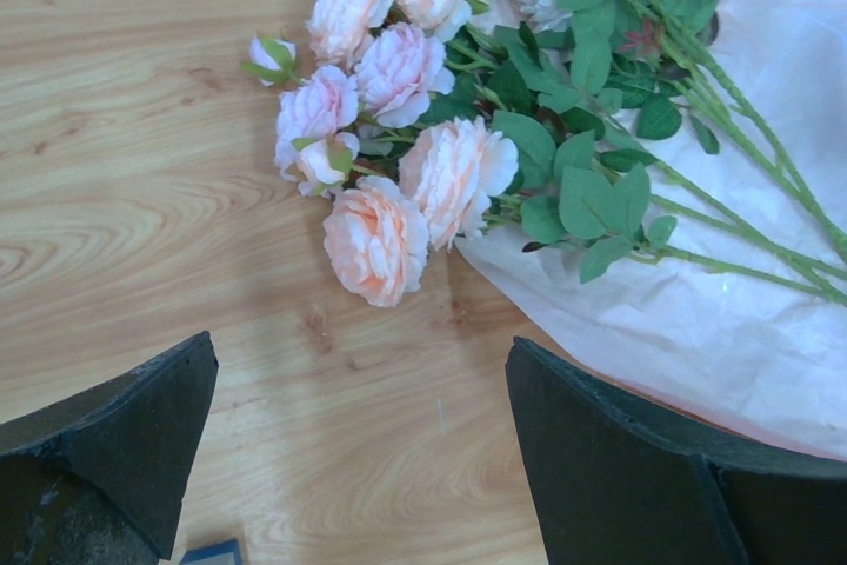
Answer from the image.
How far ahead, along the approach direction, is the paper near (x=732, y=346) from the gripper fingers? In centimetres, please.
10.9
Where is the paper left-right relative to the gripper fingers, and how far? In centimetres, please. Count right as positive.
25.7
